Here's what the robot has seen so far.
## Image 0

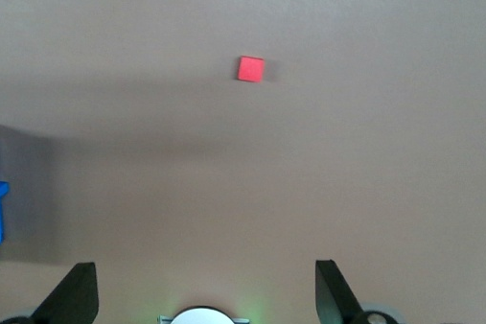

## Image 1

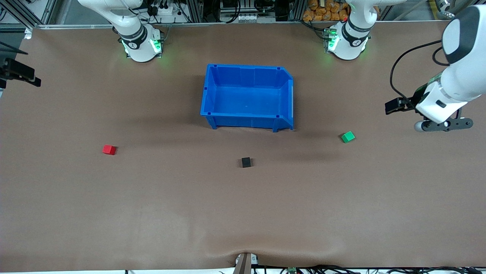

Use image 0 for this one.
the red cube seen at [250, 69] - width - 4.0 cm
